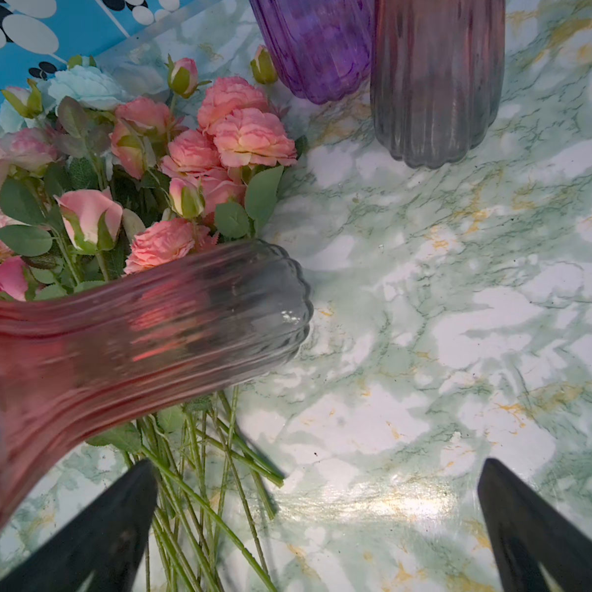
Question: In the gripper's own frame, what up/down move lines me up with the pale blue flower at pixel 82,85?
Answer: You'd move 0.11 metres up.

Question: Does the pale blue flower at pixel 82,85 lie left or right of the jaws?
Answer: The pale blue flower at pixel 82,85? left.

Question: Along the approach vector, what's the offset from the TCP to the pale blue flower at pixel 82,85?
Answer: Approximately 0.28 metres.

